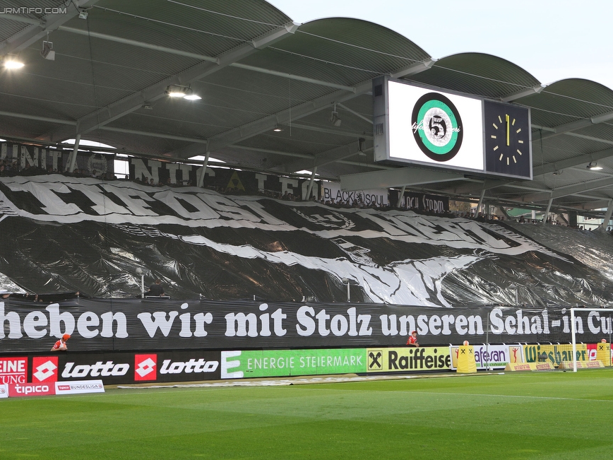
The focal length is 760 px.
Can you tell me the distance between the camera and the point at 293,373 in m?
24.8

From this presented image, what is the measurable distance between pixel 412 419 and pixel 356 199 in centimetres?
3199

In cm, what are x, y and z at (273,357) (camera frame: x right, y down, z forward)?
(-106, 412, 2445)

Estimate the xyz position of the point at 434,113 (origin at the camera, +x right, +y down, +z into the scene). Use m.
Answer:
(4.59, -4.17, 27.11)

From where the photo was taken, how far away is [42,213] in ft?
89.9

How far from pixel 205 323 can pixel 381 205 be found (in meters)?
21.2

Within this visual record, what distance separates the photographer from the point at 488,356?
28.7 meters

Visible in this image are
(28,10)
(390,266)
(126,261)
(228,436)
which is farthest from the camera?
(390,266)

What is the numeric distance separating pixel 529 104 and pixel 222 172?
49.9 feet

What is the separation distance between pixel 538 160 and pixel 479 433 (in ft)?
113

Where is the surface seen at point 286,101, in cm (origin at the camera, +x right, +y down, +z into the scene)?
(-80, -515, 3037)

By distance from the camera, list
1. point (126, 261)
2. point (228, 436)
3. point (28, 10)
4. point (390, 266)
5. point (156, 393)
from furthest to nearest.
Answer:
point (390, 266), point (126, 261), point (28, 10), point (156, 393), point (228, 436)

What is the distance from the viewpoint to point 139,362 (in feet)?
70.3

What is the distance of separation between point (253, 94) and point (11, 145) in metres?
10.8

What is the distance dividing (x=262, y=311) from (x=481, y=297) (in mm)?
13806

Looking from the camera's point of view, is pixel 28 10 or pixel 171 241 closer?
pixel 28 10

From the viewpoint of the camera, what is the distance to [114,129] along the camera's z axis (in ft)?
107

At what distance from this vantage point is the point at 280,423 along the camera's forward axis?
10.4m

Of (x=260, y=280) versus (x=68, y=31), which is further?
(x=260, y=280)

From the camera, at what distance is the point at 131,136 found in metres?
34.2

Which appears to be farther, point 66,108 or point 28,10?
point 66,108

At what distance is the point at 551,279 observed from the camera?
39.2 m

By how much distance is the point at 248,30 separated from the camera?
23.5m
